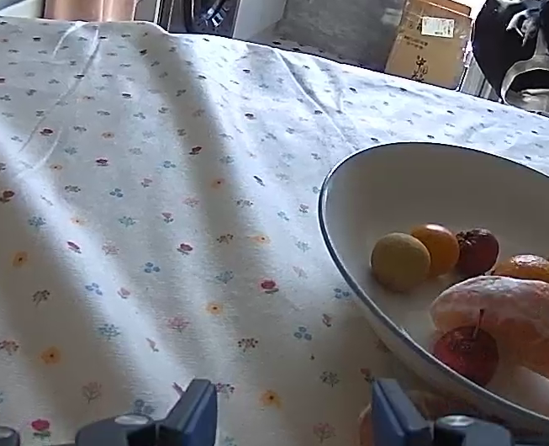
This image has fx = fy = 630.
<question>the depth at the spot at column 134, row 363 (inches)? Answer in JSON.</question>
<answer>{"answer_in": 8.7}</answer>
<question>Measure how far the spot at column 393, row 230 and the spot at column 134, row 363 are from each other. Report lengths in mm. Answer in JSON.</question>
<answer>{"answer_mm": 156}</answer>
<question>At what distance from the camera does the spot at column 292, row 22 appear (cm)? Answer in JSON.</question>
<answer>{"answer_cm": 287.2}</answer>
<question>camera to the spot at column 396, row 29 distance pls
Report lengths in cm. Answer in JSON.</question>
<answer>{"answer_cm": 271.8}</answer>
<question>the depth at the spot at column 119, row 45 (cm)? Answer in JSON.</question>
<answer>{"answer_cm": 48.5}</answer>
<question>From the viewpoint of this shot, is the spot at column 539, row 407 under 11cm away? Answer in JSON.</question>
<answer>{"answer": false}</answer>
